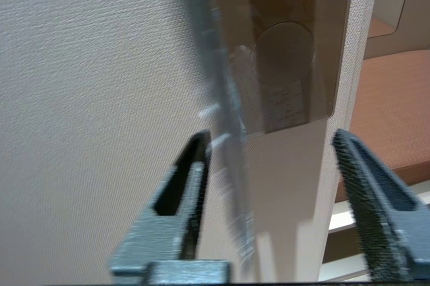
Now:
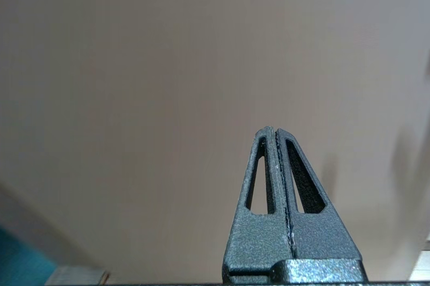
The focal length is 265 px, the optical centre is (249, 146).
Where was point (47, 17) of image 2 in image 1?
out of view
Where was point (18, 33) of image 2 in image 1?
out of view
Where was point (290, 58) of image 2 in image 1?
[68, 275]
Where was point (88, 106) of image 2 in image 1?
out of view
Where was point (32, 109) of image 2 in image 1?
out of view
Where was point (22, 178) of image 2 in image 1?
out of view
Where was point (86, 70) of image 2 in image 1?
out of view
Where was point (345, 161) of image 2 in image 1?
out of view
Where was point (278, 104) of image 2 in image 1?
out of view
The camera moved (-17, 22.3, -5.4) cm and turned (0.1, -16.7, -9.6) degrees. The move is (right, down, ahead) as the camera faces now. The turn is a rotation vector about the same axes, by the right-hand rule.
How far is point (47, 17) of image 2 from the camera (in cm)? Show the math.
In image 1: out of view, so can't triangulate
Estimated depth ≈ 34.6 cm
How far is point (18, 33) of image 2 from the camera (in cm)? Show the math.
In image 1: out of view, so can't triangulate
Estimated depth ≈ 36.4 cm
